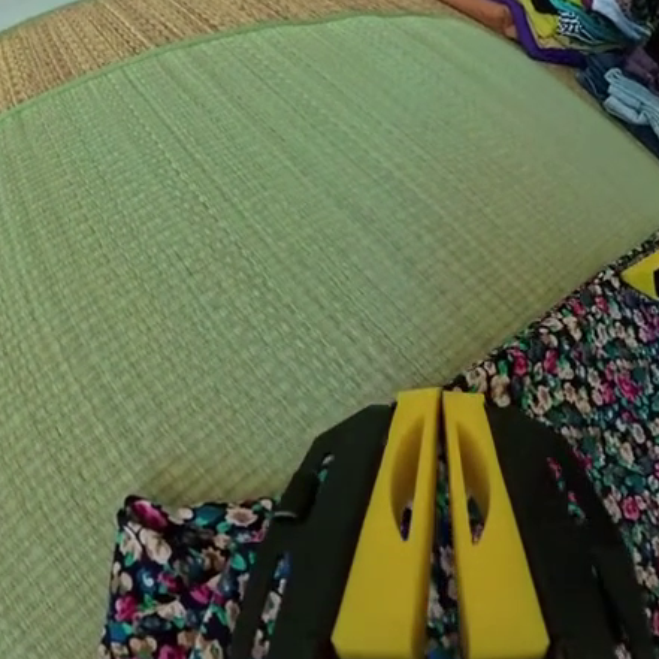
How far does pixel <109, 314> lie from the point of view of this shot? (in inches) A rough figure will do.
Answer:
8 in.
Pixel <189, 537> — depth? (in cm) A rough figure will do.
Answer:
15 cm.
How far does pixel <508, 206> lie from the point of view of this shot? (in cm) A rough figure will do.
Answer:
30 cm.
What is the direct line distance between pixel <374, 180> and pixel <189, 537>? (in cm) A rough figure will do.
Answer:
24 cm.
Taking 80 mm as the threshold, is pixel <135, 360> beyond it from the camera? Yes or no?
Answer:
Yes.
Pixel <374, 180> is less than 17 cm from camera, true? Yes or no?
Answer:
No.
